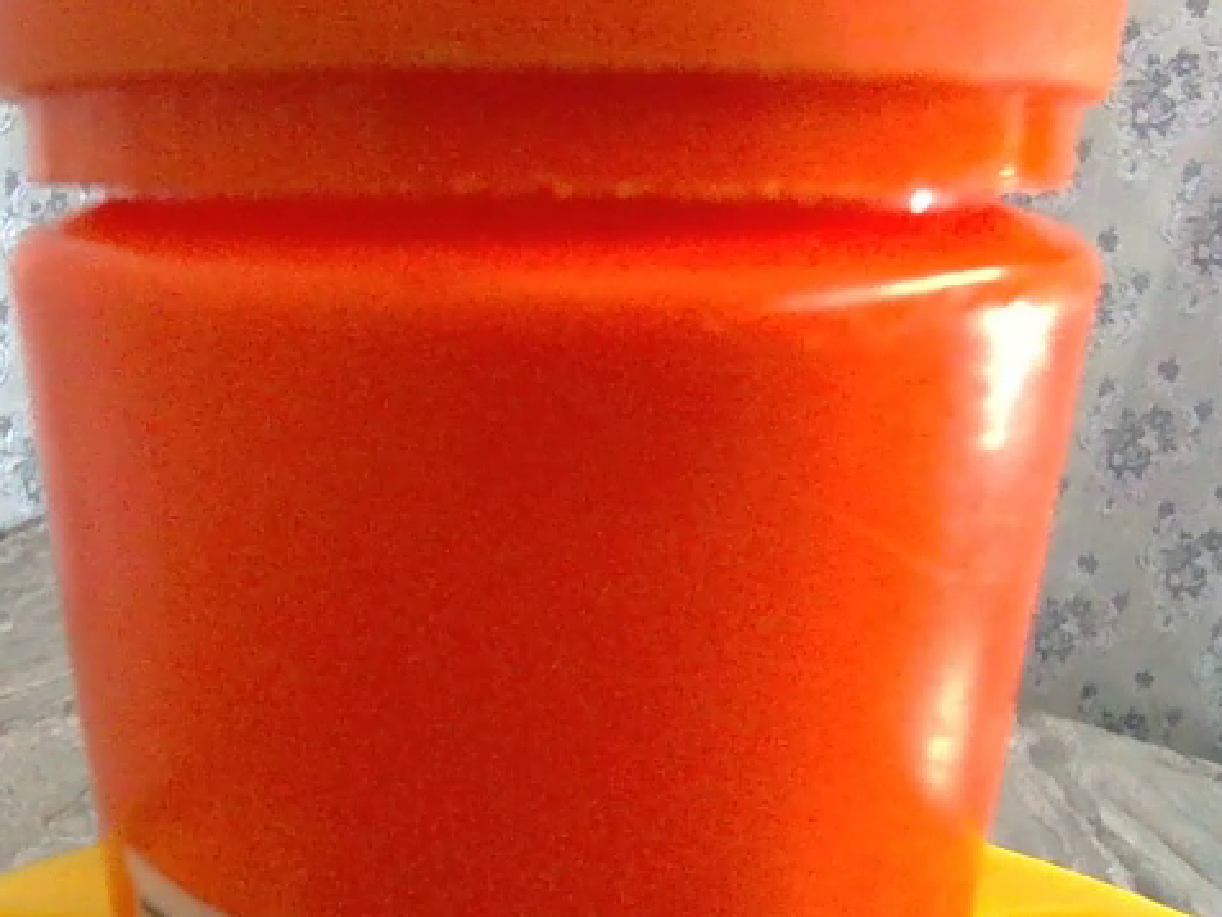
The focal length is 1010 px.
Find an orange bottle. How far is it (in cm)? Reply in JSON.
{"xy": [558, 355], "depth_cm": 3.8}
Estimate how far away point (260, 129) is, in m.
0.04
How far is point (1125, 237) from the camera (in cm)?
59.1
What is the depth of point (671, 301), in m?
0.04
